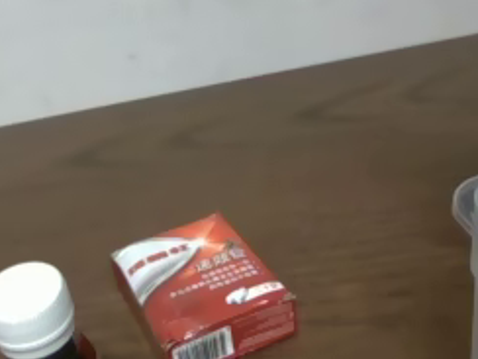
Prompt: Of the right or left border of the picture, which does the white cap at (26, 301) sit away from?
A: left
B: right
Response: B

Prompt: If you had to point to where the white cap at (26, 301) isn't, would you point left or right of centre?
A: left
B: right
Response: B

